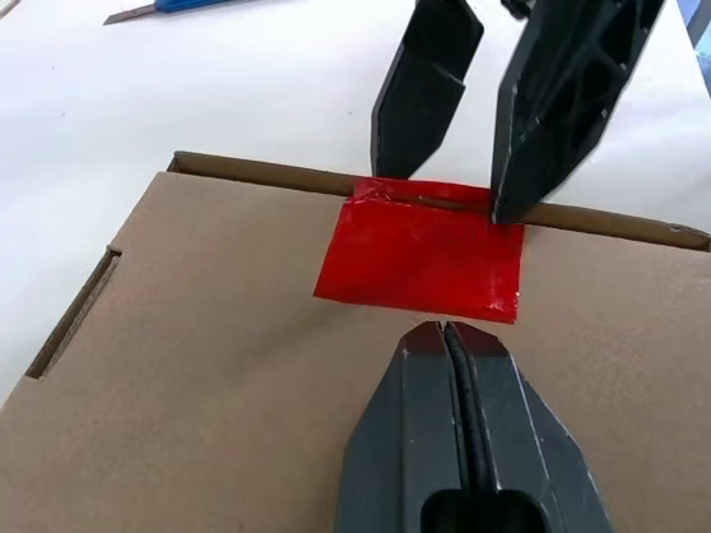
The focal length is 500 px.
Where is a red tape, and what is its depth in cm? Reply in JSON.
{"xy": [405, 255], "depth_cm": 12.1}
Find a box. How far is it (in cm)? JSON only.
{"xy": [176, 426], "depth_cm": 9.4}
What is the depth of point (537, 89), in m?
0.113
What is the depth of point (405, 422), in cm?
6.3
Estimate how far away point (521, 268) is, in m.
0.119
